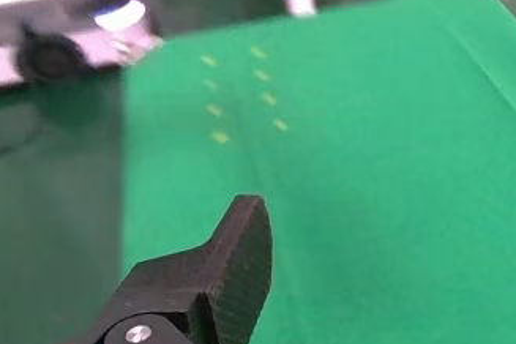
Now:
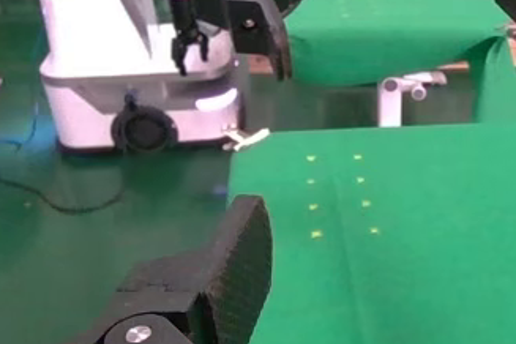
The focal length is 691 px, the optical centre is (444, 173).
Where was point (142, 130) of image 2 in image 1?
[47, 58]
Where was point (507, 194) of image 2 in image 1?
[417, 72]
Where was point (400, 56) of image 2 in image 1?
out of view
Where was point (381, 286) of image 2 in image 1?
[293, 183]
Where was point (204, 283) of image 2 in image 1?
on the gripper
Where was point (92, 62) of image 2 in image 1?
out of view
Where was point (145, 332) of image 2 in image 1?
on the gripper
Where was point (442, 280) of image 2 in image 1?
[356, 167]
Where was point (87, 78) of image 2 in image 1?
out of view
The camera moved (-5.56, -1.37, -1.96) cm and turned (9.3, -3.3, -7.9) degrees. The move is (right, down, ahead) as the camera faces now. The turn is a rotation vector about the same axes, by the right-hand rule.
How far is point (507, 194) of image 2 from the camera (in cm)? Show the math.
Same point in image 1: (417, 72)
Lens distortion: small
With the camera's turn undone = (417, 72) rotated by (-9.3, 3.3, 7.9) degrees = (463, 185)
Parallax in x = 463 - 507 = -44 px
Pixels from centre = 463 - 444 = 19 px
Depth = (focal length * move right - pixels from centre * move ahead) / parallax = (691 * (-5.56) - 19 * (-1.96)) / (-44) = (-3841.96 - (-37.24)) / (-44) = -3804.72 / (-44) = 86.5 cm
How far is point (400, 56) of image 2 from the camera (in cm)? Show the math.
Same point in image 1: out of view, so can't triangulate
Depth by eye ~ 135.7 cm
